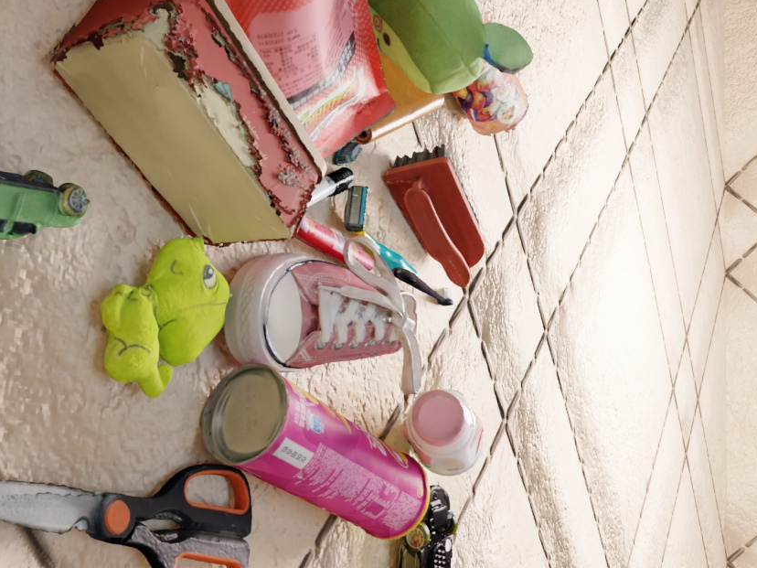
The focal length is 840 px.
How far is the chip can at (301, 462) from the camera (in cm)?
61.9
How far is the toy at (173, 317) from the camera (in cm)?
51.9
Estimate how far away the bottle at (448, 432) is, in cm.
70.8
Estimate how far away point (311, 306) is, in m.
0.598
